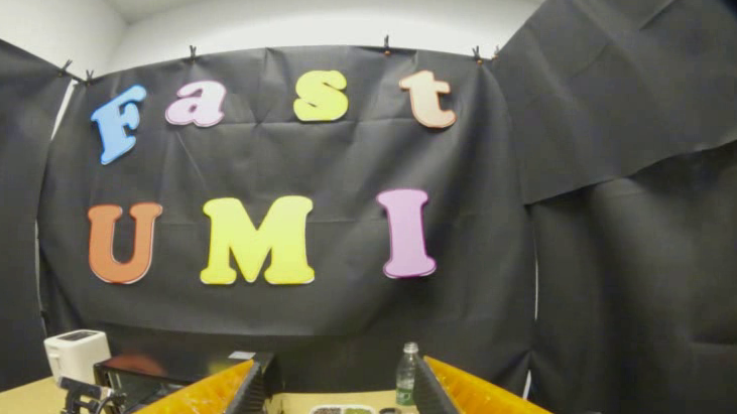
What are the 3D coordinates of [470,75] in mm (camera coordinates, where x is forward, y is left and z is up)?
(1206, -435, 630)

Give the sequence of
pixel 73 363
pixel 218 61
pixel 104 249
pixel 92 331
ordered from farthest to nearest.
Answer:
pixel 218 61, pixel 104 249, pixel 92 331, pixel 73 363

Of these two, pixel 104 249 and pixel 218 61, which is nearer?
pixel 104 249

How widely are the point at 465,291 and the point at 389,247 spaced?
0.290 metres

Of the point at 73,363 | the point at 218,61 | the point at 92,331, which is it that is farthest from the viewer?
the point at 218,61

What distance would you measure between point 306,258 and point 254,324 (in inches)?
10.85

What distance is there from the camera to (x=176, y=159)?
3.175 ft

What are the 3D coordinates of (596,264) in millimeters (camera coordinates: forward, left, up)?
(676, -599, -148)

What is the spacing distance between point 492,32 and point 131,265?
201.2cm

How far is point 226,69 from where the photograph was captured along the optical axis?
1121 mm

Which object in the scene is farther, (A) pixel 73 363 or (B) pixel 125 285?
(B) pixel 125 285

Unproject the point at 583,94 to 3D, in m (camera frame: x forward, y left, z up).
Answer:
(0.714, -0.613, 0.375)

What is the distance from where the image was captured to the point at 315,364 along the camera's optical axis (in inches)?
32.51

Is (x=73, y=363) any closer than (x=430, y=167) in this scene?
Yes

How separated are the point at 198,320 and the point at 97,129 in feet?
3.229

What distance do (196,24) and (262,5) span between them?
0.384 metres

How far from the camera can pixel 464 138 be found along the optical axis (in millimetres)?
1071

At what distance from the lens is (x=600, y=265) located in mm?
660

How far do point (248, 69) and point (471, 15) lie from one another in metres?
1.266

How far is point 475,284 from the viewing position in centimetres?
95.2

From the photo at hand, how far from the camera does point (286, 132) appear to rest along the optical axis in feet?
3.460

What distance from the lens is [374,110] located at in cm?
111.4

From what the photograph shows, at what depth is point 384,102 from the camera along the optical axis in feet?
3.704
